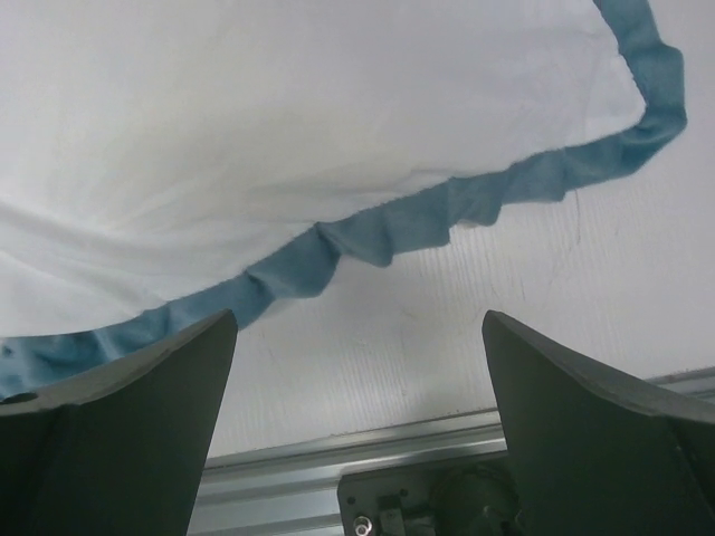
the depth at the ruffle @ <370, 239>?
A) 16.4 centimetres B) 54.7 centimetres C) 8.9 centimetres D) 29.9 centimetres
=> D
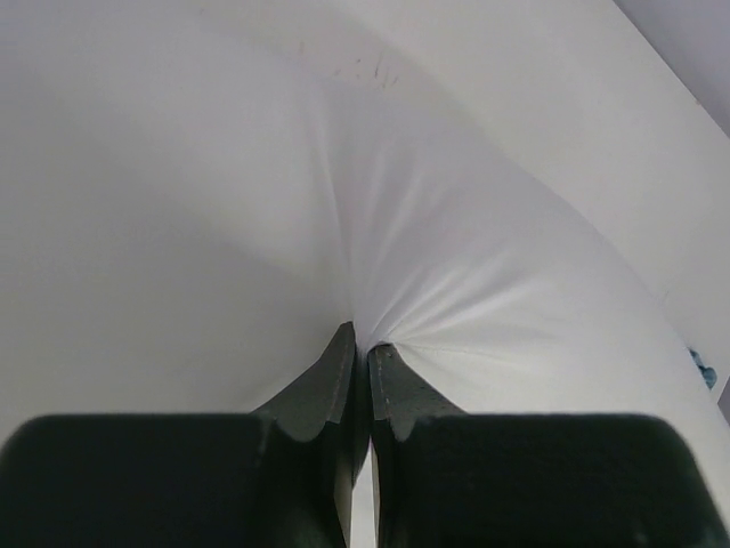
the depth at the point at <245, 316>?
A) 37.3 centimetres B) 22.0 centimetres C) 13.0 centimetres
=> A
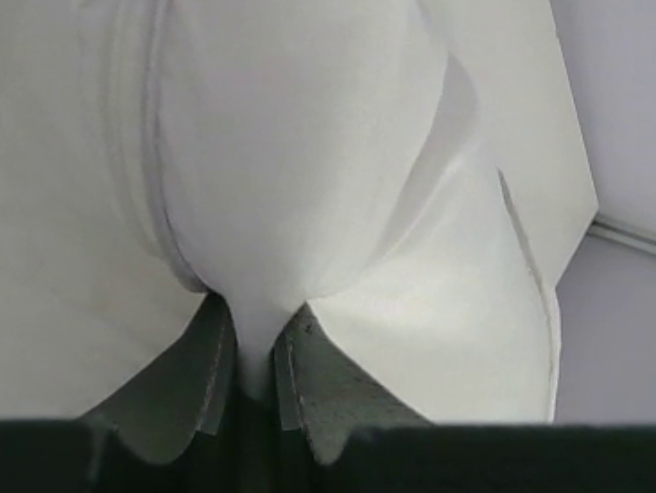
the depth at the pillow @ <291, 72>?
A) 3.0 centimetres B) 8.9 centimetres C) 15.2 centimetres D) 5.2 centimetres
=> C
